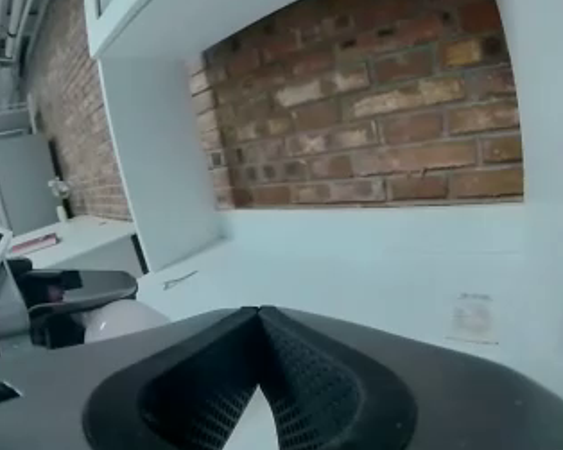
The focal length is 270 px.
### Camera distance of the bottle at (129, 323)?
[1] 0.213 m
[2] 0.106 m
1

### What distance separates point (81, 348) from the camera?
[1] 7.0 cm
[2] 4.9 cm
1

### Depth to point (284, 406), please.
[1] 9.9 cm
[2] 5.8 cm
1

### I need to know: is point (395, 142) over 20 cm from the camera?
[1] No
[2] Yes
2

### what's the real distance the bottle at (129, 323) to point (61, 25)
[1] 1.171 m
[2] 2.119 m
2

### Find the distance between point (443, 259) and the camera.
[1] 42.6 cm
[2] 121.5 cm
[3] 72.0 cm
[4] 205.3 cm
1

